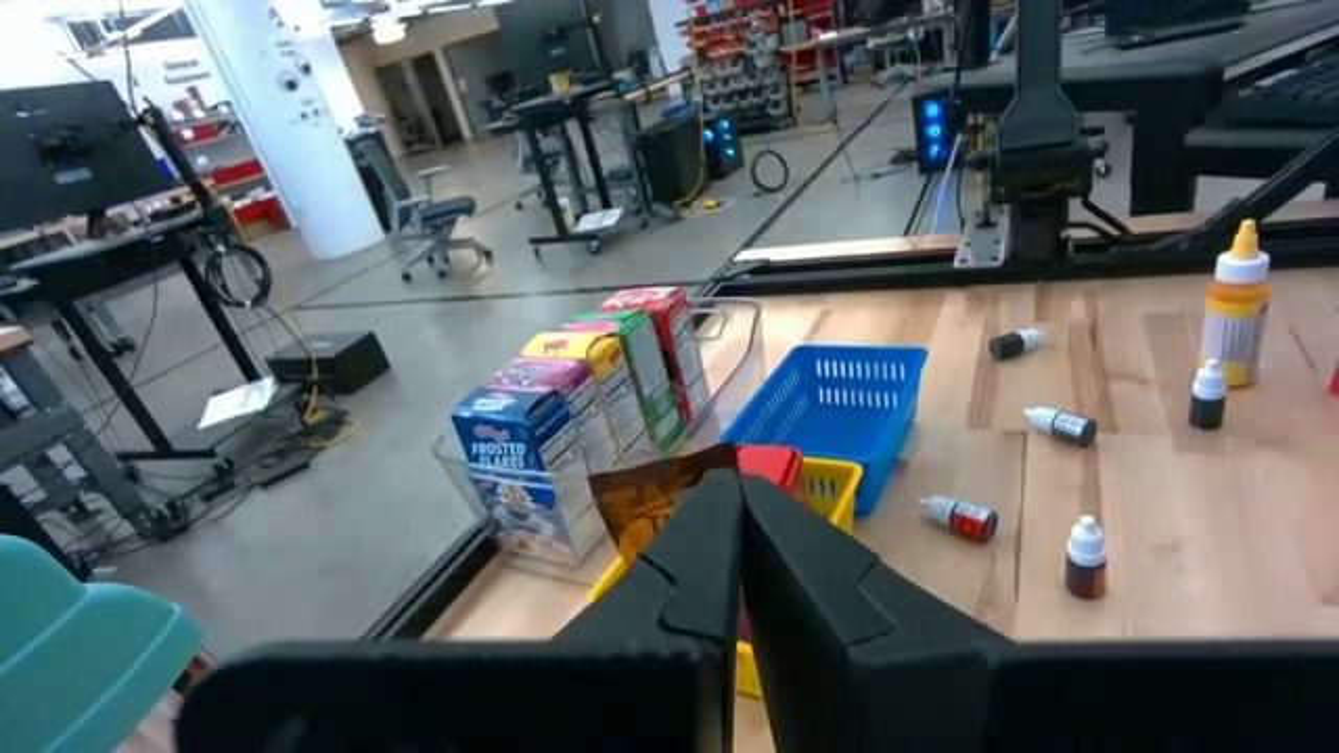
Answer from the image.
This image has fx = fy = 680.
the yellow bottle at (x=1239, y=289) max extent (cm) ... 11
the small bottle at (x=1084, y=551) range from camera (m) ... 0.34
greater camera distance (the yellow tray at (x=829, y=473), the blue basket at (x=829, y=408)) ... blue basket
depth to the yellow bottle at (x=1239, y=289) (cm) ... 42
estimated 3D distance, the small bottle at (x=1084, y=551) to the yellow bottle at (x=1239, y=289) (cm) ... 22
